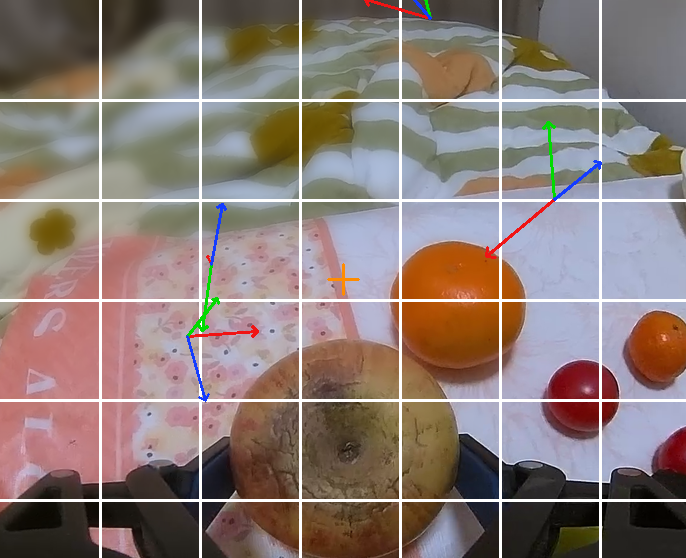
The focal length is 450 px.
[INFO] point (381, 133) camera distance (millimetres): 565
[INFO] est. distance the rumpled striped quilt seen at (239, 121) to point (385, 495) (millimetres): 652
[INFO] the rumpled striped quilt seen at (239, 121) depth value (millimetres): 661
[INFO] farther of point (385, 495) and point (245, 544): point (245, 544)
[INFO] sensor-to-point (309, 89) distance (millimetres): 740
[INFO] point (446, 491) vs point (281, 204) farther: point (281, 204)
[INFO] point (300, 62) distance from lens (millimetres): 840
